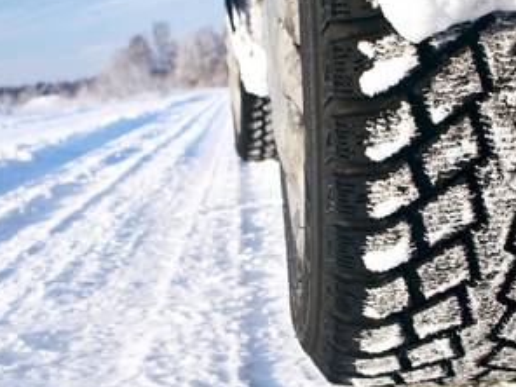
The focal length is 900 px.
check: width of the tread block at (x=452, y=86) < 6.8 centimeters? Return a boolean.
True
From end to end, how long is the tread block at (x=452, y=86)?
Approx. 5 centimeters
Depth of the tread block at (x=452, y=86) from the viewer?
Approx. 62 centimeters
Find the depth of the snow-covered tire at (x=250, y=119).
Approx. 186 centimeters
